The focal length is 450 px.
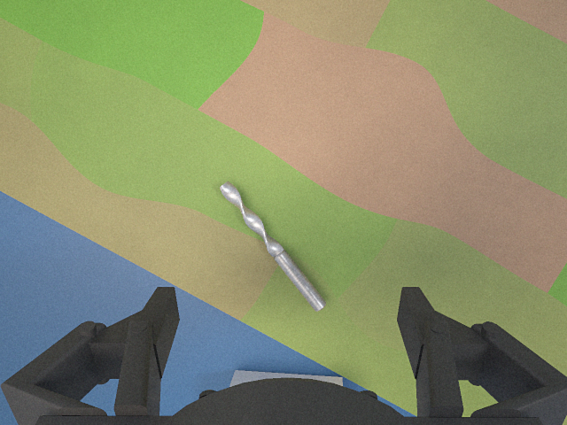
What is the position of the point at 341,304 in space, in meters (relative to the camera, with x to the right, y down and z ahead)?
(0.028, 0.045, 0.220)

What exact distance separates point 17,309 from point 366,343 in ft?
0.603

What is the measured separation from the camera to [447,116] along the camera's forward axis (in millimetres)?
197

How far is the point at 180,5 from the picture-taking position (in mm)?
197

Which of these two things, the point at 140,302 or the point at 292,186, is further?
the point at 140,302

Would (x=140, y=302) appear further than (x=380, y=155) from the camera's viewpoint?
Yes

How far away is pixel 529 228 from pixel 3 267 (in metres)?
0.260

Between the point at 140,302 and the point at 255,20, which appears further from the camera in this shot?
the point at 140,302

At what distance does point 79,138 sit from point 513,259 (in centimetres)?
21.2

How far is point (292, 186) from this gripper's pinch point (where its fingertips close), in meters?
0.071

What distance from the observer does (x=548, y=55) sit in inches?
7.40

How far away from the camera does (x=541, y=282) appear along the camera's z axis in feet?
0.685

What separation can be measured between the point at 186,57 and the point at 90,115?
0.054 m

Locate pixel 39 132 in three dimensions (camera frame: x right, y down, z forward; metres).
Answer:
(-0.117, -0.038, 0.216)

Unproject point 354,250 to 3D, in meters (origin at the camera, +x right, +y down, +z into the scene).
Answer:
(0.034, 0.018, 0.214)

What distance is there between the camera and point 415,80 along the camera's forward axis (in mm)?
195

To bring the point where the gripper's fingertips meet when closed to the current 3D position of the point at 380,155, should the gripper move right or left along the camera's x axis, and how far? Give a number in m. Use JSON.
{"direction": "right", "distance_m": 0.042}

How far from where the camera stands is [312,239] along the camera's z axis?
21.5 centimetres

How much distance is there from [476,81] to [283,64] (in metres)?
0.084

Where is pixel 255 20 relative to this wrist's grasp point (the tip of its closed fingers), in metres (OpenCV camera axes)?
(-0.014, -0.115, 0.042)

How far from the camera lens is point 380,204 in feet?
0.683

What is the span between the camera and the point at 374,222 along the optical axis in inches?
8.27

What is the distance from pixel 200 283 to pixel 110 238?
0.050 m

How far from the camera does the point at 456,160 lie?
0.658ft
